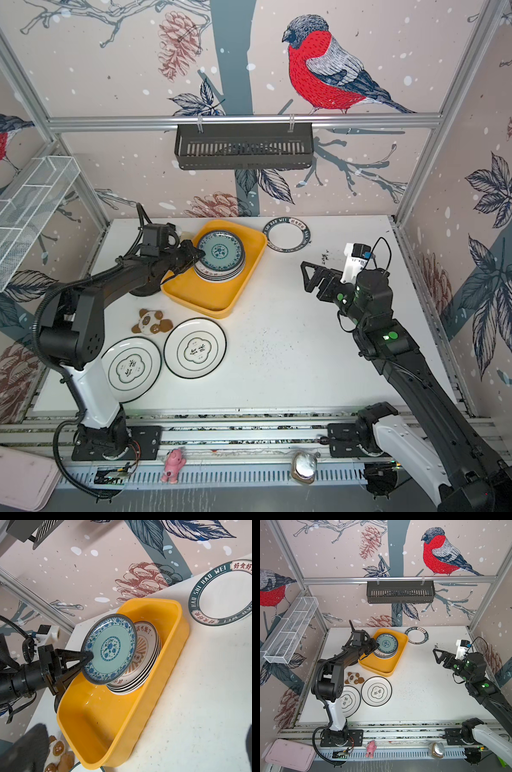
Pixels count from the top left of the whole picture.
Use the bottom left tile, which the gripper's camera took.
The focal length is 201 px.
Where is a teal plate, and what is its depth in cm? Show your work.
Pixel: (110, 648)
Opposite edges: (109, 615), (109, 683)
Size in the image = 683 - 615 = 68 px
Real size ≈ 14.9 cm
Depth = focal length × real size / size in the image = 201 × 14.9 / 68 = 44.0 cm
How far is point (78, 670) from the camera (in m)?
0.440
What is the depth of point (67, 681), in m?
0.426
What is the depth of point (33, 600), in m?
0.845
